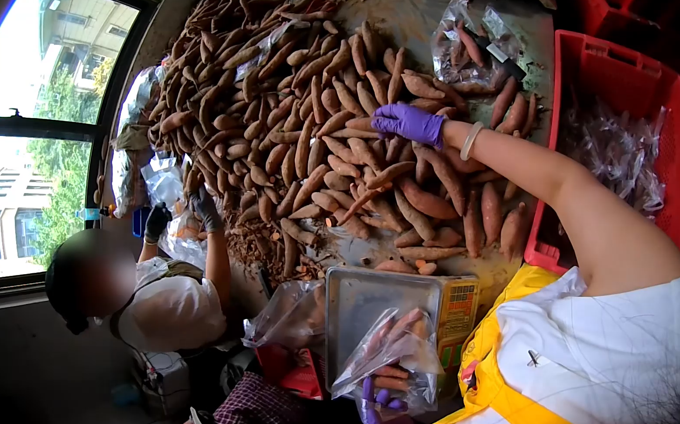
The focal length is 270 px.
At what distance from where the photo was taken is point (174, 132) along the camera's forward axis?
2.679 feet

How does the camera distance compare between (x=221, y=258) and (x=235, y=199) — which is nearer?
(x=221, y=258)

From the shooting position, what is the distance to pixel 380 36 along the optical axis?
62.9 centimetres

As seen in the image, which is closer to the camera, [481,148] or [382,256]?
[481,148]

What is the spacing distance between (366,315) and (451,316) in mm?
184

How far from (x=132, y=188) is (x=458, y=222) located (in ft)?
4.082

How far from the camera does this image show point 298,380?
1570 millimetres

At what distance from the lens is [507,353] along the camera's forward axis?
193 mm

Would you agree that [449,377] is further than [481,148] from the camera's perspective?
Yes

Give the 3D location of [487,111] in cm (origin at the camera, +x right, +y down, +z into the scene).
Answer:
(33.0, -23.4, 51.2)

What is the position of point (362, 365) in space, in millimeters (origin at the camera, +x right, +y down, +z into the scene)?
(38, 290, 447)

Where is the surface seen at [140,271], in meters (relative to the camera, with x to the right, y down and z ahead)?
(-0.622, 0.174, 0.647)

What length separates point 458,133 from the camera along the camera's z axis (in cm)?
38.1

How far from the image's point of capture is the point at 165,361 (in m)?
1.305

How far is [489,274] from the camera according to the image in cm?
51.8

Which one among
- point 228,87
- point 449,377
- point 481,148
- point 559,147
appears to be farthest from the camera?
point 228,87

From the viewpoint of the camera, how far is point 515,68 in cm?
46.3

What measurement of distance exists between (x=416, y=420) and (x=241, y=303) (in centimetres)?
71.7

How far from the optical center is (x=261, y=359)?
4.935ft

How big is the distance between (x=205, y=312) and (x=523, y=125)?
2.932 ft

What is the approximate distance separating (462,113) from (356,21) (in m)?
0.461

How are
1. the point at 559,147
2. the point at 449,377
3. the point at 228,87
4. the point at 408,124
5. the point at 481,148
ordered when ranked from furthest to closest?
the point at 228,87, the point at 559,147, the point at 449,377, the point at 408,124, the point at 481,148

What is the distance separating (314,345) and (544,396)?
0.692m
